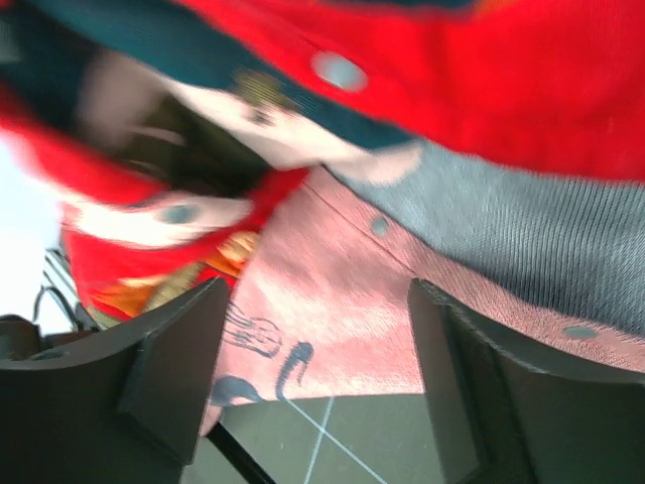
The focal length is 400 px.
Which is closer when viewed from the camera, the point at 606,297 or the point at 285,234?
the point at 606,297

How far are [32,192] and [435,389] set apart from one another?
0.81 metres

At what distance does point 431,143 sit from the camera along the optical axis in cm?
23.8

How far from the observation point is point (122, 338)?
90 mm

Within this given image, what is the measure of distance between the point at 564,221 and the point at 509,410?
15.0cm

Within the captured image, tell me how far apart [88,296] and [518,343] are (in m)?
0.27

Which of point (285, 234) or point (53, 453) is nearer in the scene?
point (53, 453)

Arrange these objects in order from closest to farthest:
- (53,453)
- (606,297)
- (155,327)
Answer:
(53,453)
(155,327)
(606,297)

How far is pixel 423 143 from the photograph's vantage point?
0.24m

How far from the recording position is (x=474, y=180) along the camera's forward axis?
221mm

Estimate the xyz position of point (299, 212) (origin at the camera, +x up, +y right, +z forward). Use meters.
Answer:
(0.021, -0.018, 0.290)

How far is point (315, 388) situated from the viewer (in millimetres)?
283

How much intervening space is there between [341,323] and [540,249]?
13.1 centimetres

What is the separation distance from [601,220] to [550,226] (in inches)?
0.83

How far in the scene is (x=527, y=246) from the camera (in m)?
0.20

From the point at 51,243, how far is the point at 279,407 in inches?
25.95

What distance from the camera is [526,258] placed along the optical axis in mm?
202

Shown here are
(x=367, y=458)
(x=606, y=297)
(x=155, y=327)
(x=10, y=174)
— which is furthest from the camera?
(x=10, y=174)

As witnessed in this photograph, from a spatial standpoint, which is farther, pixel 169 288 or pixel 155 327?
pixel 169 288

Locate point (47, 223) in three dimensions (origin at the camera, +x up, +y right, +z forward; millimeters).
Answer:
(34, -516, 730)

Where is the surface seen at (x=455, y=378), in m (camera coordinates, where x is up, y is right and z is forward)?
(-0.035, 0.033, 0.100)

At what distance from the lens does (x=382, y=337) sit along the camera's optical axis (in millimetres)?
247

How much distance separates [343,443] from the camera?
0.28 metres
